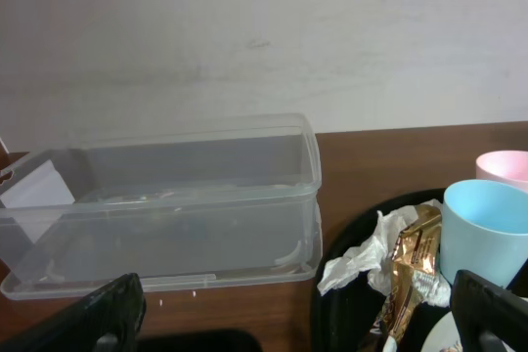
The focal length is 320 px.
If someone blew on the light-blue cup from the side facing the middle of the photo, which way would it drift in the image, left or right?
right

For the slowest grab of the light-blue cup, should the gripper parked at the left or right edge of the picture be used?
left

